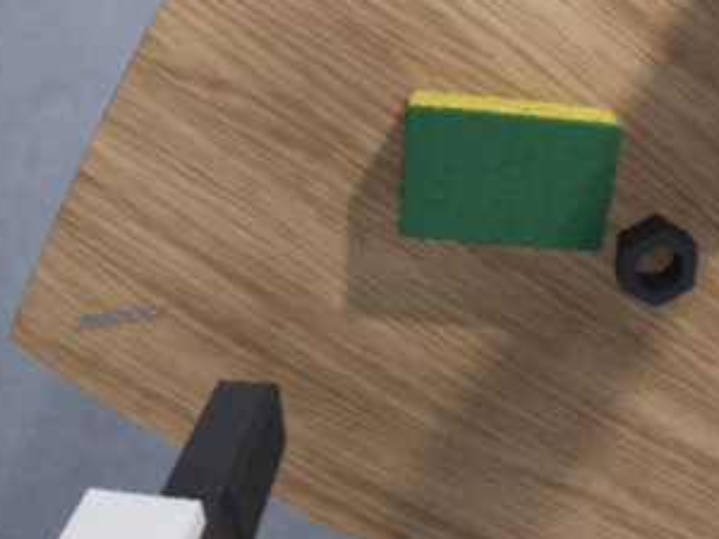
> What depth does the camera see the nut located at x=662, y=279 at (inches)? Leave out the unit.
15.2
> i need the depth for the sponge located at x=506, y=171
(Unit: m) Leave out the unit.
0.347
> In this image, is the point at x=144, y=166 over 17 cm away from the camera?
yes
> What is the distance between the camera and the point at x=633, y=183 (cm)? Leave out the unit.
37.3
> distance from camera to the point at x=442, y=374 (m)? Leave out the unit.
0.439
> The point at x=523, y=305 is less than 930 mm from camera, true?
yes
